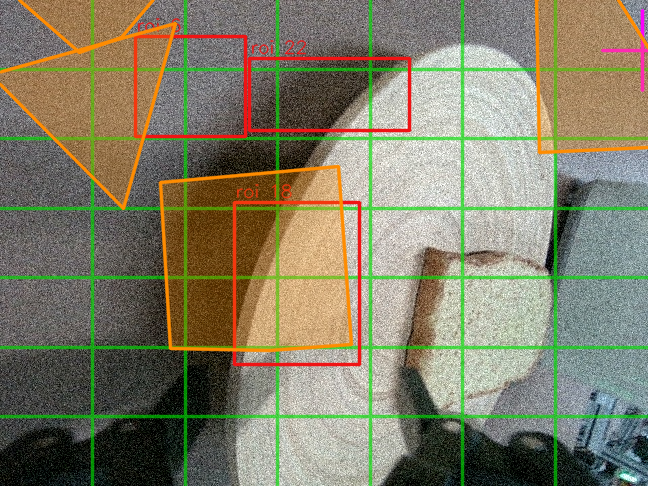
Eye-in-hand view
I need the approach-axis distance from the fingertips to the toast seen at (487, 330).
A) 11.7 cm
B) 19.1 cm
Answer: A)
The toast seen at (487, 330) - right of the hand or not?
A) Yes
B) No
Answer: A)
